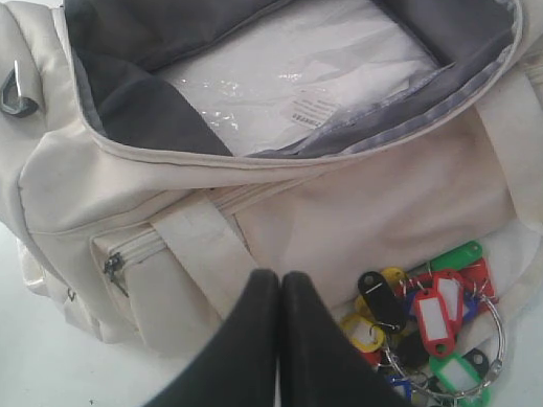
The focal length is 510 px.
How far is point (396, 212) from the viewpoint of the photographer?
0.362m

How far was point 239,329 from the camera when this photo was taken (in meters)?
0.090

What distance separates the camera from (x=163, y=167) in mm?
311

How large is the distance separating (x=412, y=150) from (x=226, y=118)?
0.163 metres

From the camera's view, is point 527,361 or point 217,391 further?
point 527,361

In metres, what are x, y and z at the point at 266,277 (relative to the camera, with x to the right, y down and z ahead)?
(-0.001, 0.016, 0.112)

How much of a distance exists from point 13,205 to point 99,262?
63 mm

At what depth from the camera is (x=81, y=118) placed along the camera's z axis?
0.339 meters

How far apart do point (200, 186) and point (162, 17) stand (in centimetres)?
25.5

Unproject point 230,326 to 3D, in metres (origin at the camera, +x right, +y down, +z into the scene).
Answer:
(-0.007, 0.021, 0.091)

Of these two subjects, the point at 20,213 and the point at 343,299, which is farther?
the point at 343,299

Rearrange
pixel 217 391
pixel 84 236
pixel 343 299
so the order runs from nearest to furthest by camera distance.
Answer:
pixel 217 391 < pixel 84 236 < pixel 343 299

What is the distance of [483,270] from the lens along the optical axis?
38.3 centimetres

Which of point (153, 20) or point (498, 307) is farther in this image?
point (153, 20)

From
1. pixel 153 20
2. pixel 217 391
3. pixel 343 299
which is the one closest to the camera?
pixel 217 391

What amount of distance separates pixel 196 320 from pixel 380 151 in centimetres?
16.5

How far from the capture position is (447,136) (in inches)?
13.72

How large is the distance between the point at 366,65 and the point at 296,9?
10.2 cm

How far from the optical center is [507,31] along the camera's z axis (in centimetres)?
31.8

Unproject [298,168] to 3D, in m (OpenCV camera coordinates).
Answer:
(0.017, -0.021, 0.319)

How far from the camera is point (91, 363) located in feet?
1.537

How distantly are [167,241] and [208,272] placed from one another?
0.108 ft

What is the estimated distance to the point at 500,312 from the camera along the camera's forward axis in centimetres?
37.5
